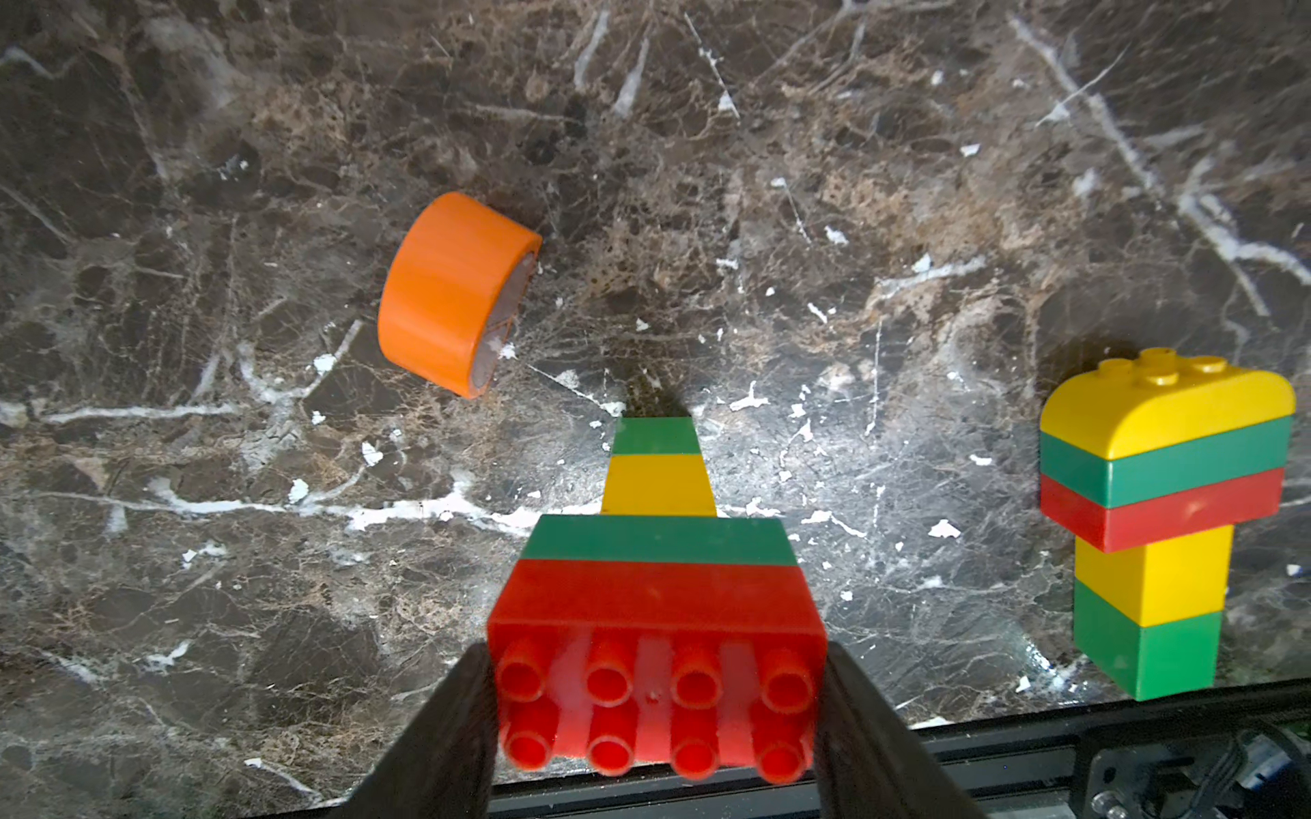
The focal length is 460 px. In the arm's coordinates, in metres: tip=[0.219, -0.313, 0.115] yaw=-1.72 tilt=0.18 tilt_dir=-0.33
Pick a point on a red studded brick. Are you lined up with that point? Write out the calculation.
Red studded brick: at (657, 602)
Spot straight below the gripper: (650, 670)
Error right in the picture: about 0.002 m
Error up in the picture: about 0.016 m
Picture right, in the arm's axes = (cos(yaw), sin(yaw)) = (cos(-1.72), sin(-1.72)) = (-0.149, -0.989)
Picture up, in the arm's axes = (-sin(yaw), cos(yaw)) = (0.989, -0.149)
Move = error right * picture right + error up * picture up = 0.002 * (-0.149, -0.989) + 0.016 * (0.989, -0.149) = (0.016, -0.004) m
Target = tip + move = (0.219, -0.313) + (0.016, -0.004) = (0.235, -0.317) m
Length of the move = sqrt(0.016^2 + (-0.004)^2) = 0.016 m
Lined up (within 0.02 m)? 0.016 < 0.02, so yes
